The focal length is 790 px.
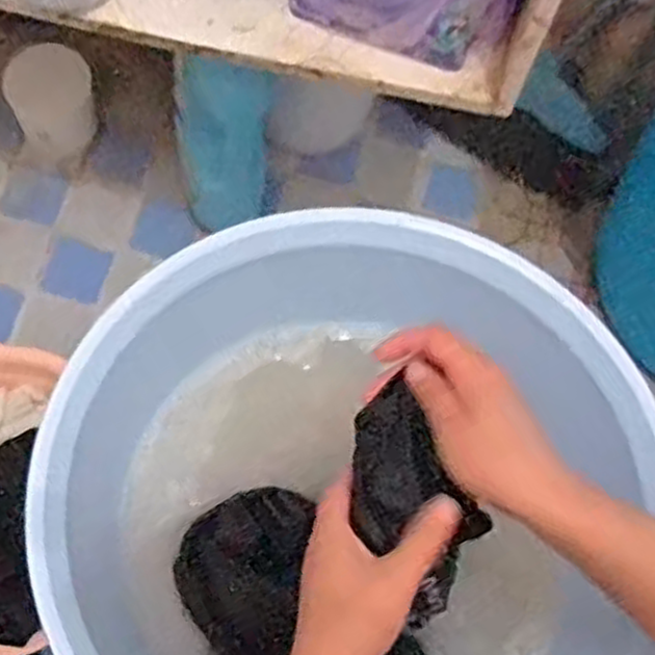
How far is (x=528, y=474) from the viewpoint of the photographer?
416 millimetres

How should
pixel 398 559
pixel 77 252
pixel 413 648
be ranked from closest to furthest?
pixel 398 559 → pixel 413 648 → pixel 77 252

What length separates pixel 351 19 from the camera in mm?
555

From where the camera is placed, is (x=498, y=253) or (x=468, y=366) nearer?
(x=468, y=366)

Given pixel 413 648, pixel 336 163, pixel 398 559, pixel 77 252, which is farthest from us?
pixel 336 163

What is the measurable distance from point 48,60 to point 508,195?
0.539 meters

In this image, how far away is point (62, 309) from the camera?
83.0 cm

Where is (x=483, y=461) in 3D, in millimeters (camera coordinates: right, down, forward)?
(83, 72, 423)

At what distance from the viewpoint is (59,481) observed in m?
0.451

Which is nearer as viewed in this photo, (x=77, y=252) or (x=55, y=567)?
(x=55, y=567)

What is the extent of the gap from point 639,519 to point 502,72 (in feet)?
1.023

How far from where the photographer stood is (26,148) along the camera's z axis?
2.958 ft

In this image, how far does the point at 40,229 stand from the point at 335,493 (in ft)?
1.889

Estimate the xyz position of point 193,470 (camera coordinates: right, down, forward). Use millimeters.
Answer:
(-98, 106, 568)

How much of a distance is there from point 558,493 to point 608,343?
0.156 meters

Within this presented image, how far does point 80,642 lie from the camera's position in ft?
1.359

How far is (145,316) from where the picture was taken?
1.668 ft

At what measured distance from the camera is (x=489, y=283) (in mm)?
559

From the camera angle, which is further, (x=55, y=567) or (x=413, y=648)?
(x=413, y=648)

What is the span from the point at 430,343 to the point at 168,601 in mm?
255

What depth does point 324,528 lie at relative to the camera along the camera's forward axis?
0.427 metres

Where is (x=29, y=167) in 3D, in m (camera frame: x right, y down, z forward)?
(-0.334, -0.176, 0.896)

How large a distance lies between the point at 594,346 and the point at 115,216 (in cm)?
54.7
